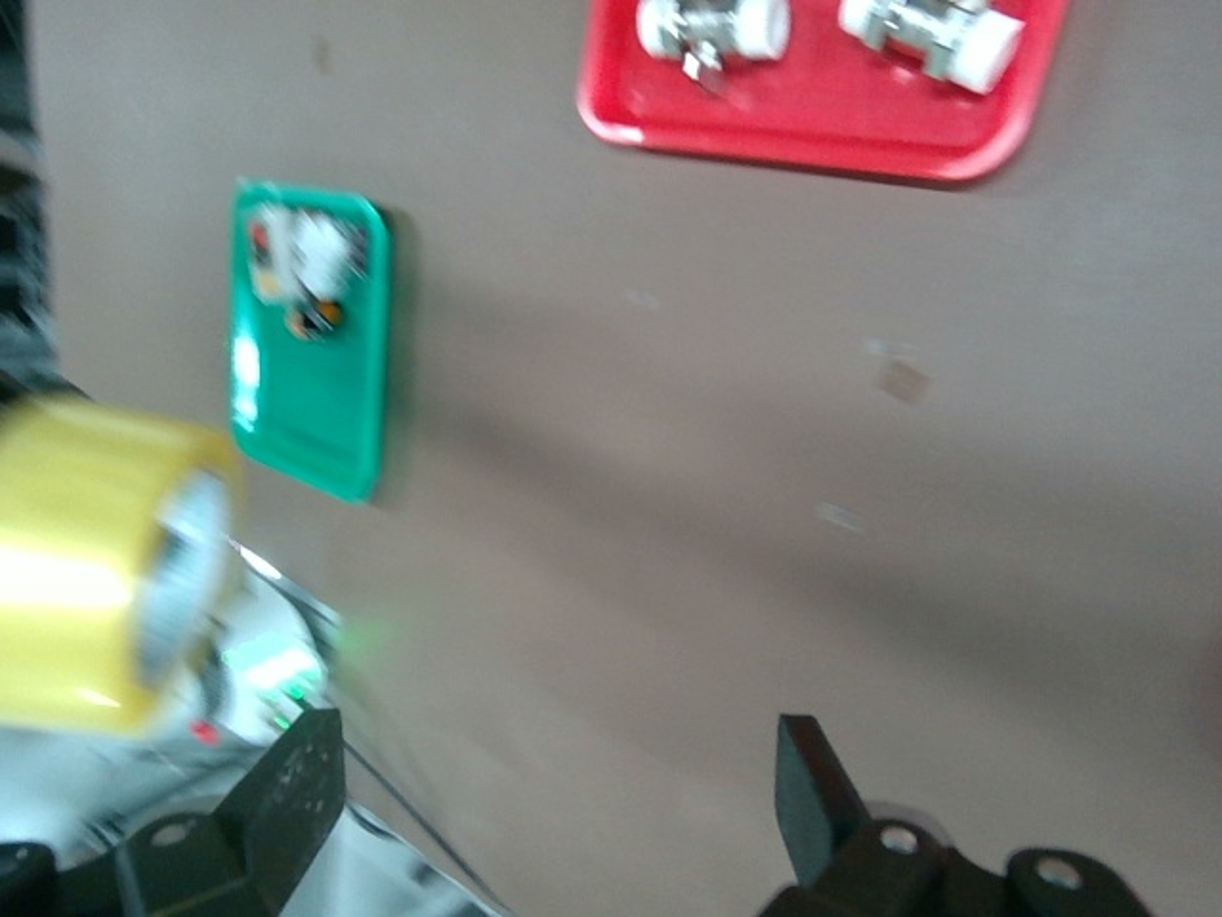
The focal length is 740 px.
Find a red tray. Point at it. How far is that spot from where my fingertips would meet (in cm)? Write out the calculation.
Where the fingertips would meet: pixel (567, 730), depth ≈ 16.4 cm
Red tray: pixel (842, 106), depth ≈ 51.3 cm
Forward = object depth − fingertip depth = 51.3 − 16.4 = 34.9 cm
Right of the fingertips ≈ 17.0 cm
Down from the fingertips ≈ -30.8 cm
Distance = √(forward² + right² + down²) = √(34.9² + 17.0² + (-30.8)²) = 49.6 cm
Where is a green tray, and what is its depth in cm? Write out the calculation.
Position in the image: (308, 400)
Edges: (304, 480), (314, 190)
Span in pixels = √((314 − 304)² + (480 − 190)²) = 290 px
True span ≈ 33.4 cm
Distance from the camera = focal length × true span ÷ span in pixels = 740 × 33.4 ÷ 290 = 85.2 cm
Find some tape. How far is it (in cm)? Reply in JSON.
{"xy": [117, 497], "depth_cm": 25.4}
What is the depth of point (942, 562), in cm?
53.4
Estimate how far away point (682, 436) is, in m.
0.63
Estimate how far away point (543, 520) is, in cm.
73.4
